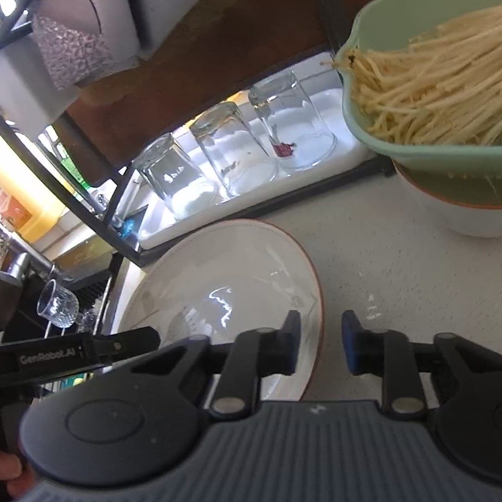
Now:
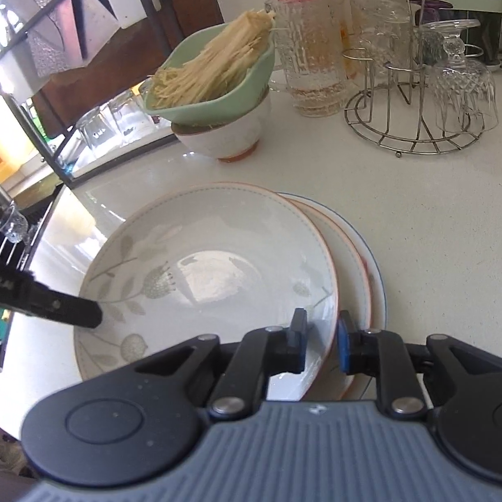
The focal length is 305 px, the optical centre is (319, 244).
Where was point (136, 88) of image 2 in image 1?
[239, 97]
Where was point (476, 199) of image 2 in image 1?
out of view
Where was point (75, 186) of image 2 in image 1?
[146, 263]
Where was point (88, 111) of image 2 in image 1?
[151, 143]
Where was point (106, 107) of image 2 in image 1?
[185, 132]
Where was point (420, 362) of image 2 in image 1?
on the gripper
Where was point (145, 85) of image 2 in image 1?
[254, 94]
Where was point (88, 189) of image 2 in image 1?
[175, 270]
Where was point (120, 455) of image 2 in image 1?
on the gripper
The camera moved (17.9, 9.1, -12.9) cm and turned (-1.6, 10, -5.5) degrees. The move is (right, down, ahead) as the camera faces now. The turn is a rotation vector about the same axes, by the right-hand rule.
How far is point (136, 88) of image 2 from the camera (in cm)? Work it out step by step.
Same point in image 1: (239, 97)
Lens distortion: too large to triangulate
Estimated depth ≈ 36.9 cm
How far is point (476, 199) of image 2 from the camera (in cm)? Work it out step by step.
Same point in image 1: out of view, so can't triangulate
Estimated depth ≈ 24.6 cm
